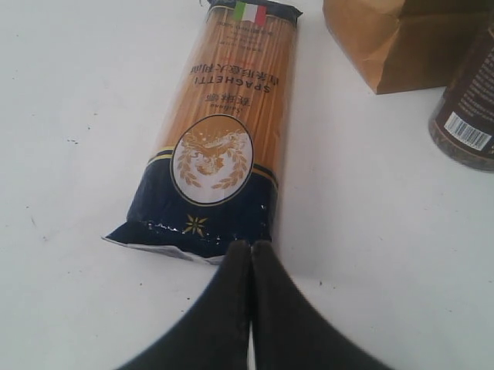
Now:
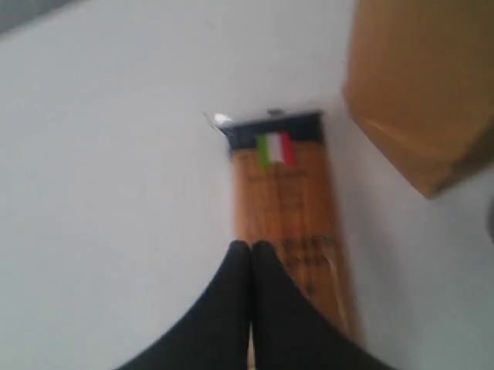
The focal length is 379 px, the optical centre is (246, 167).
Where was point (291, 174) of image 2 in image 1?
[259, 31]
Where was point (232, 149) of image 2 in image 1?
[213, 5]
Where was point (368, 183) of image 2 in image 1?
[326, 71]
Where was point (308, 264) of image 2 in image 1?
[249, 86]
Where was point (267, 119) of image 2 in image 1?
out of view
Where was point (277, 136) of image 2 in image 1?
[255, 6]
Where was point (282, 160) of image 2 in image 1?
[253, 21]
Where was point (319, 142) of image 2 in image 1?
[293, 26]
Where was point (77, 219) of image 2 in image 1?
[40, 27]
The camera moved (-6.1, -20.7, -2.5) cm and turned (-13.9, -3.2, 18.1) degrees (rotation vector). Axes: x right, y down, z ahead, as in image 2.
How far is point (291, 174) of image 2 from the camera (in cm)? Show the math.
In image 1: (259, 31)
Lens distortion: small
Corrected for the turn = (259, 31) rotated by (13.9, 3.2, -18.1) degrees = (219, -84)
Shift in y = -84 - 174 = -258 px
Pixels from centre = -84 - 167 = -251 px
Depth = (focal length * move down - pixels from centre * move ahead) / shift = (379 * (-20.7) - (-251) * (-2.5)) / (-258) = (-7845.3 - 627.5) / (-258) = -8472.8 / (-258) = 32.8 cm
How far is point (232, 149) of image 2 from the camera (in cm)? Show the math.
In image 1: (213, 5)
Lens distortion: small
Corrected for the turn = (213, 5) rotated by (13.9, 3.2, -18.1) degrees = (160, -97)
Shift in y = -97 - 149 = -246 px
Pixels from centre = -97 - 167 = -264 px
Depth = (focal length * move down - pixels from centre * move ahead) / shift = (379 * (-20.7) - (-264) * (-2.5)) / (-246) = (-7845.3 - 660) / (-246) = -8505.3 / (-246) = 34.6 cm
